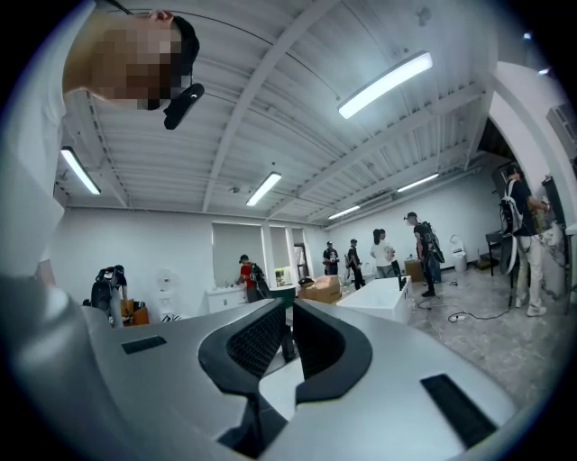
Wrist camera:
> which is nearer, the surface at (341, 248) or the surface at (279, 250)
the surface at (279, 250)
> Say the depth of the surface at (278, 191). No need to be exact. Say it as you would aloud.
three hundred twelve centimetres
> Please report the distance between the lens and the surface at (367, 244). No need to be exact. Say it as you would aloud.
four hundred forty-four centimetres
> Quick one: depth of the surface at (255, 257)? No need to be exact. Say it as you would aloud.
three hundred seventy-four centimetres
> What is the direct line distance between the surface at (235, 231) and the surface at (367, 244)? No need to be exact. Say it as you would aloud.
four hundred thirty-five centimetres
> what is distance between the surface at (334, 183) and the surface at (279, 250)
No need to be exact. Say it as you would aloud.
two hundred sixty-six centimetres
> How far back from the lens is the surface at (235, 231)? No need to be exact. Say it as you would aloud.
three hundred fifty-five centimetres
